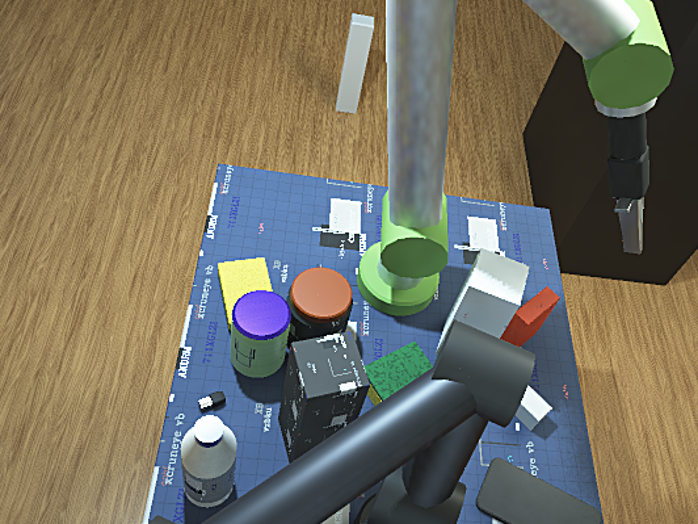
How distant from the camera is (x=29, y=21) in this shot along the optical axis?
2409mm

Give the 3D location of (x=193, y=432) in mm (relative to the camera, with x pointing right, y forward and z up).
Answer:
(-166, 796, -183)

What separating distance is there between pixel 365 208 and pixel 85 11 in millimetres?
1747

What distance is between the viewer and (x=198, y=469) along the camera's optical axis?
79.1 cm

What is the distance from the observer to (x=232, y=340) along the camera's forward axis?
946 mm

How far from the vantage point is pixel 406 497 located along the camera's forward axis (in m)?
0.75

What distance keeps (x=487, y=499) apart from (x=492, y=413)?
0.30m

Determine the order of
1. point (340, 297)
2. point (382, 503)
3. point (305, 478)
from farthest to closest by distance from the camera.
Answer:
point (340, 297)
point (382, 503)
point (305, 478)

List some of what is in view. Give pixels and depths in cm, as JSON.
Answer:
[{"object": "jar", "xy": [319, 305], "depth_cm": 94.3}, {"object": "bottle", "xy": [209, 462], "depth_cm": 78.8}, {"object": "phone", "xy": [539, 511], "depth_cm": 92.5}, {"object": "block", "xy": [532, 409], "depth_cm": 98.2}]

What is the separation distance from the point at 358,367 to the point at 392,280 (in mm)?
280

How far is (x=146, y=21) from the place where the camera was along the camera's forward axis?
8.208 ft

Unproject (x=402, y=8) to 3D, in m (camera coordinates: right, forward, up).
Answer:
(0.052, 0.696, 0.247)

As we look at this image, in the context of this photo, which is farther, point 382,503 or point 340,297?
point 340,297

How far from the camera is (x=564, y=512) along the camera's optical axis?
0.93m

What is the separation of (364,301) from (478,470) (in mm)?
296

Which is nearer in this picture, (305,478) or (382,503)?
(305,478)

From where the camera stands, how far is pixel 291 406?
85.2 cm

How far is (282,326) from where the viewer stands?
91.5cm
